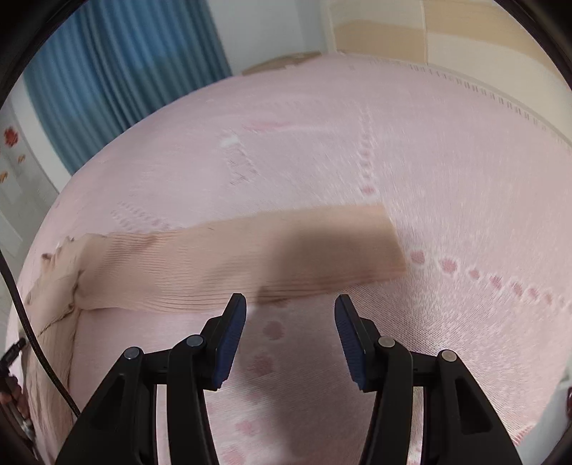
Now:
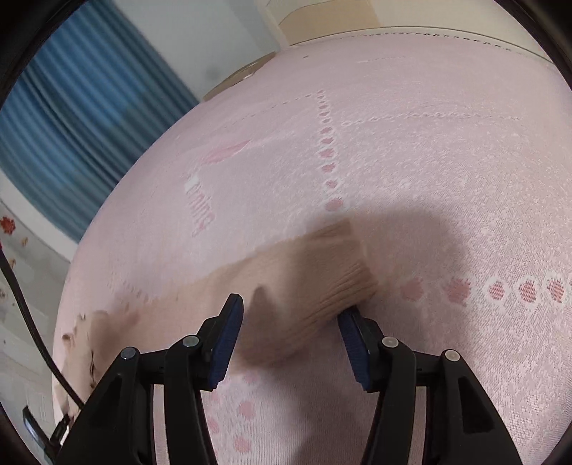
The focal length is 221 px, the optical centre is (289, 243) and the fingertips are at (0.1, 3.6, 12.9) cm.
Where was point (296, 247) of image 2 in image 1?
[337, 212]
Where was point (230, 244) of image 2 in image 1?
[273, 197]
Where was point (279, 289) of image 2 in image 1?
[319, 244]
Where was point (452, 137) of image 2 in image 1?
[461, 172]
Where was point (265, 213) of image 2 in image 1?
[308, 181]
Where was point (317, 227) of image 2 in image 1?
[353, 201]
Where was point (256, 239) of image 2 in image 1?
[299, 198]
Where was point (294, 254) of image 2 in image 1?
[335, 216]
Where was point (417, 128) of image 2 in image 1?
[438, 157]
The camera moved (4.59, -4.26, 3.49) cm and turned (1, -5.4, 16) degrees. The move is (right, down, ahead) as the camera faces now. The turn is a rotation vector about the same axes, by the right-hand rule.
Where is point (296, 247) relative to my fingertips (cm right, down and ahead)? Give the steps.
Same point in image 1: (337, 212)
Lens distortion: small
Corrected for the turn = (337, 212) rotated by (-1, 5.4, -16) degrees = (349, 200)
Shift in x = 349 - 296 = 53 px
Pixels from centre = 349 - 289 = 60 px
Depth = (focal length * move right - pixels from centre * move ahead) / shift = (221 * 4.59 - 60 * 3.49) / 53 = (1014.39 - 209.4) / 53 = 804.99 / 53 = 15.2 cm
Right of the camera = (x - centre x) * depth / focal length = (296 - 289) * 15.2 / 221 = 0.5 cm
Down from the camera = (y - centre y) * depth / focal length = (247 - 243) * 15.2 / 221 = 0.3 cm
Offset = (right, down, depth) - fingertips = (0.5, 0.3, 15.2) - (0.1, 3.6, 12.9) = (0.4, -3.3, 2.3) cm
Would closing now pinch that exact spot? no
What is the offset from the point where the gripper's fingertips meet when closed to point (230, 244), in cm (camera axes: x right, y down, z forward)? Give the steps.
Same point in image 1: (273, 197)
Lens distortion: small
Corrected for the turn = (273, 197) rotated by (-1, 5.4, -16) degrees = (282, 204)
Shift in x = 282 - 230 = 52 px
Pixels from centre = 282 - 289 = -7 px
Depth = (focal length * move right - pixels from centre * move ahead) / shift = (221 * 4.59 - (-7) * 3.49) / 52 = (1014.39 - (-24.43)) / 52 = 1038.82 / 52 = 20.0 cm
Right of the camera = (x - centre x) * depth / focal length = (230 - 289) * 20.0 / 221 = -5.3 cm
Down from the camera = (y - centre y) * depth / focal length = (244 - 243) * 20.0 / 221 = 0.1 cm
Offset = (right, down, depth) - fingertips = (-5.3, 0.1, 20.0) - (0.1, 3.6, 12.9) = (-5.4, -3.5, 7.1) cm
Would closing now pinch that exact spot? no
